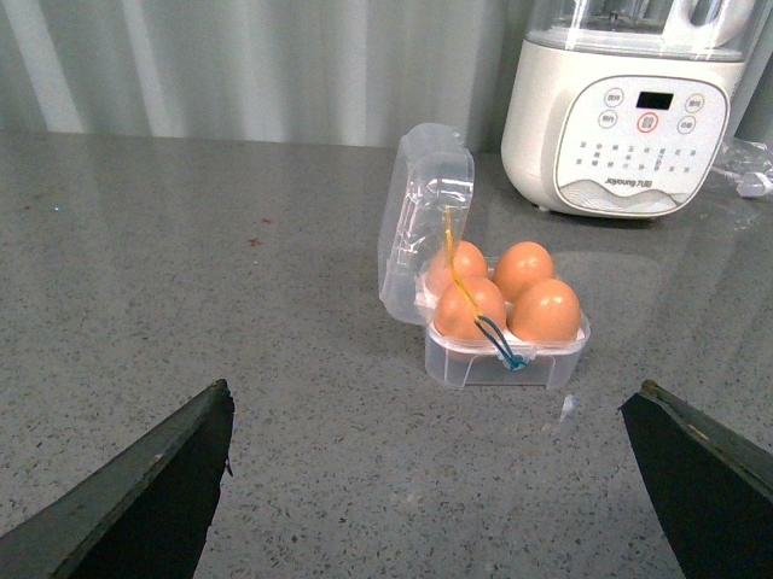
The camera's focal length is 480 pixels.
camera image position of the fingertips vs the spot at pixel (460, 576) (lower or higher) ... Higher.
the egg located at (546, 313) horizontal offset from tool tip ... Right by 8.3 centimetres.
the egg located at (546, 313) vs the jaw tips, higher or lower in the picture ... Higher.
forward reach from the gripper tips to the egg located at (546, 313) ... 15.6 centimetres.
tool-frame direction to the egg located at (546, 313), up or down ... Down.
